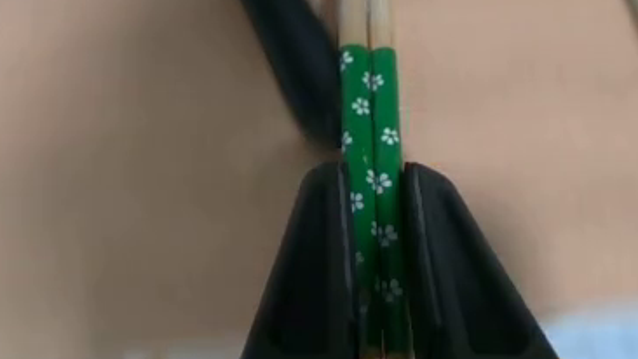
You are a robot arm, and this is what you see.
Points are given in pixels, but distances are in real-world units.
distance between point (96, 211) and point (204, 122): 41 millimeters
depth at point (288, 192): 171 millimeters
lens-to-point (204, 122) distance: 179 millimeters
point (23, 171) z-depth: 173 millimeters
